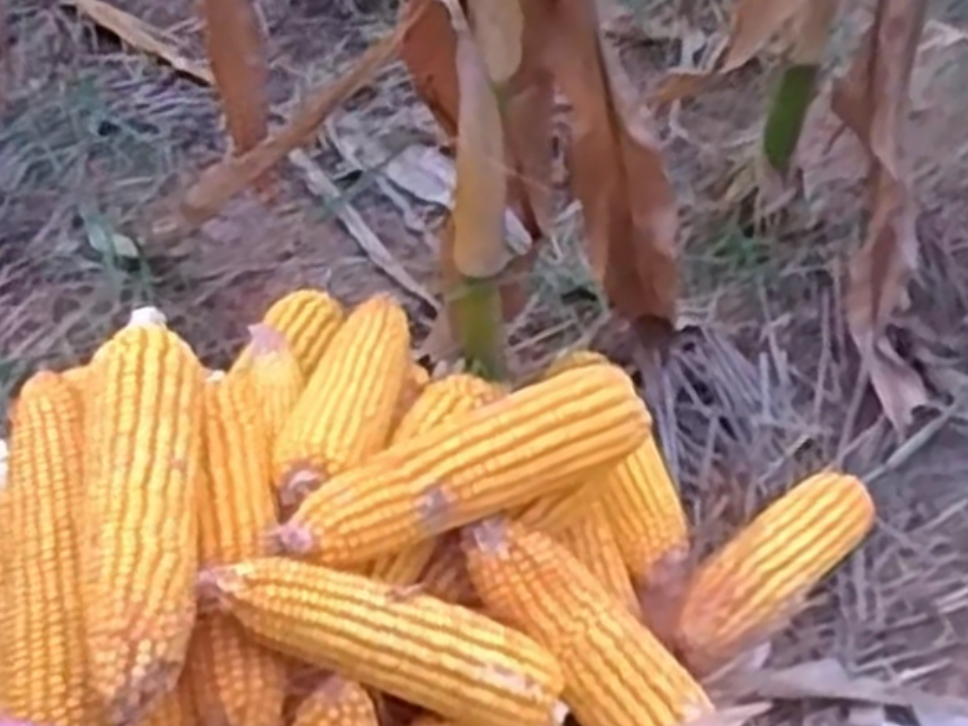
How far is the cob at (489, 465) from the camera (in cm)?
73.3
